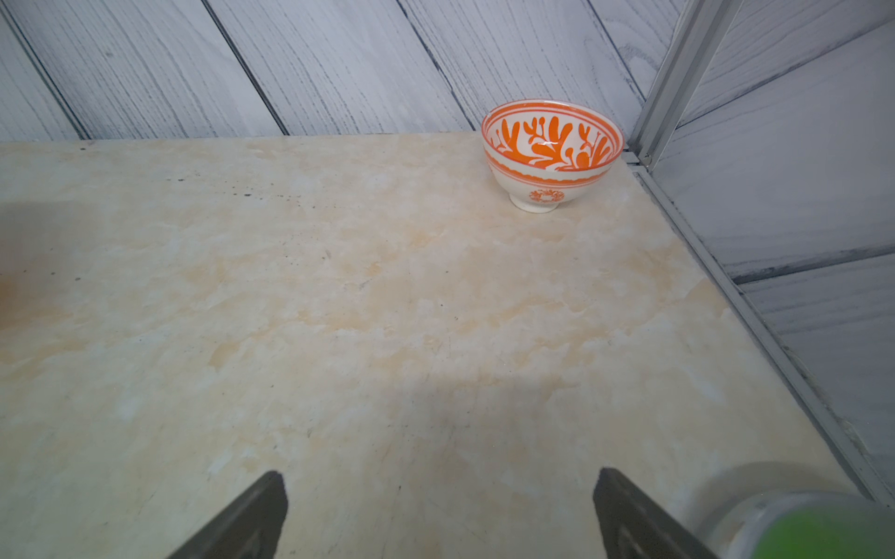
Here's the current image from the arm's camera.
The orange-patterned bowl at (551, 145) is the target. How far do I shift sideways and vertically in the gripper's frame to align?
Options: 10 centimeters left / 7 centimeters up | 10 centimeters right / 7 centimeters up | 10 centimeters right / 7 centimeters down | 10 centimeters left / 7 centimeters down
10 centimeters right / 7 centimeters up
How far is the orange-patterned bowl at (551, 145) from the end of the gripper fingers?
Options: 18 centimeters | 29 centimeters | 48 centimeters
29 centimeters
